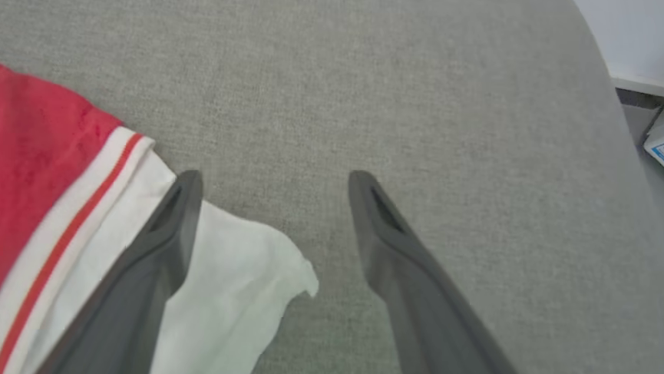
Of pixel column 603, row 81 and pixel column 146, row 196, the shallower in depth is pixel column 146, row 196.
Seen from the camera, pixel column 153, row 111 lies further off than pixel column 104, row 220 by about 2.9 cm.
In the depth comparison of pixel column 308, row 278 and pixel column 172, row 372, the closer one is pixel column 172, row 372.
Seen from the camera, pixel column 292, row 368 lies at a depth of 14.7 cm.
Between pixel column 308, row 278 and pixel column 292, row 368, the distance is 3.4 cm.
